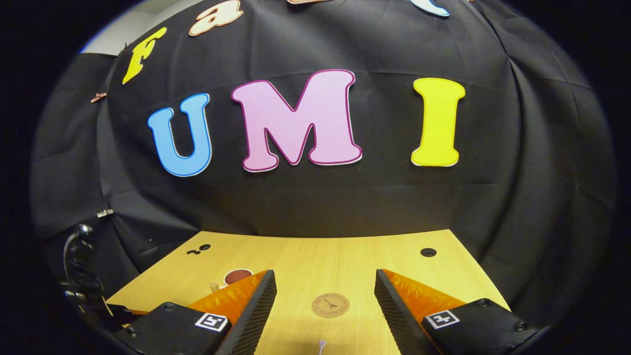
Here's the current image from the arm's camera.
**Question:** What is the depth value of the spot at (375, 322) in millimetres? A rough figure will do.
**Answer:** 293 mm

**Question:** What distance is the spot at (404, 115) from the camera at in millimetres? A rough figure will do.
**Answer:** 486 mm

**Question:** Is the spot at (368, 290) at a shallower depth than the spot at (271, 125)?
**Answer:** yes

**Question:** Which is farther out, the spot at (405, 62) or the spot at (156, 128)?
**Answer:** the spot at (156, 128)

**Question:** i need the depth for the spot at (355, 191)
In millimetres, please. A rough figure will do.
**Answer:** 587 mm

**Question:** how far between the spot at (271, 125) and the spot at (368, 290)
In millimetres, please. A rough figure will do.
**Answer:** 554 mm

